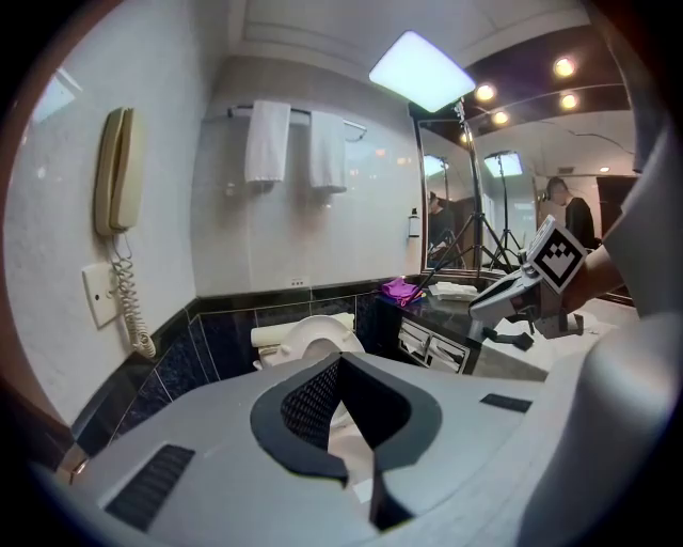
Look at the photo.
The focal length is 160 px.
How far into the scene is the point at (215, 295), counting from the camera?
52.9 centimetres.

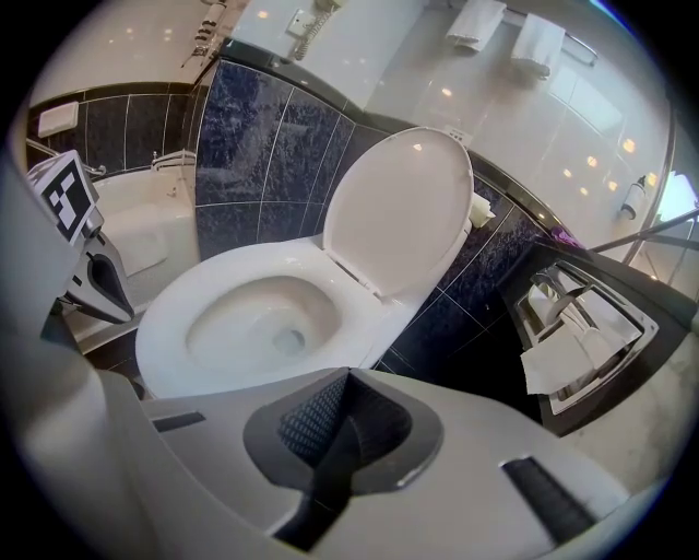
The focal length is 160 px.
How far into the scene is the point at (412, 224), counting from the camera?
37.6 centimetres.

